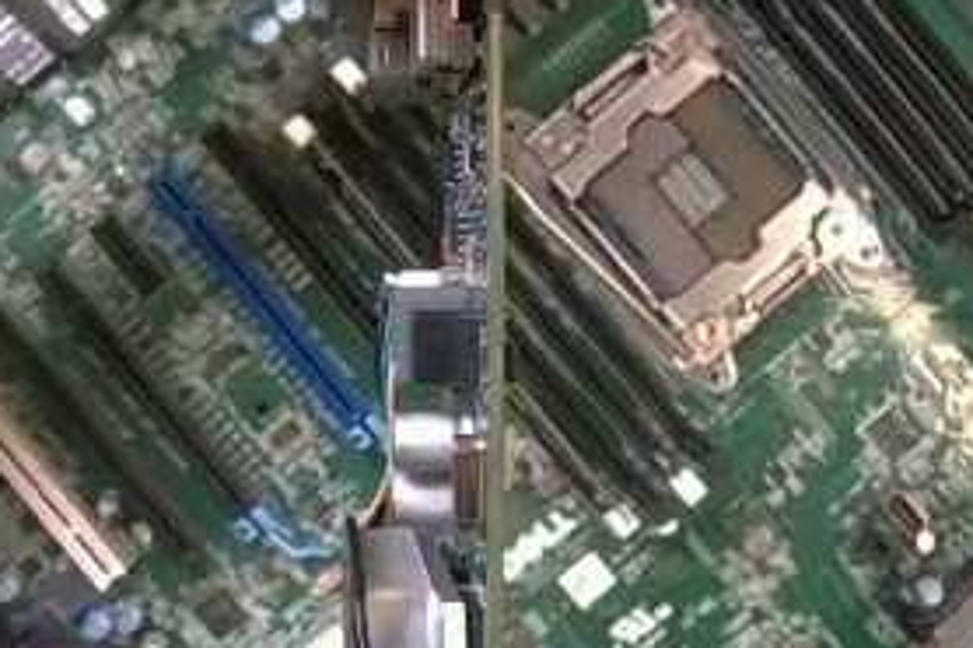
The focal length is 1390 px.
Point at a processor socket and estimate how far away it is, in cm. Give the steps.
Location: (663, 180)
Edges: (590, 84), (778, 306)
Span in the image = √((778 − 590)² + (306 − 84)²) = 291 px
Real span ≈ 8.3 cm
Depth = focal length × real span / span in the image = 1390 × 8.3 / 291 = 39.6 cm
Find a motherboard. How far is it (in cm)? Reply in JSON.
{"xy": [827, 366], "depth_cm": 39.7}
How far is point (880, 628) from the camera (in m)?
0.40
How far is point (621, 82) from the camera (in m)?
0.39
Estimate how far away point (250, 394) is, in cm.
39.7
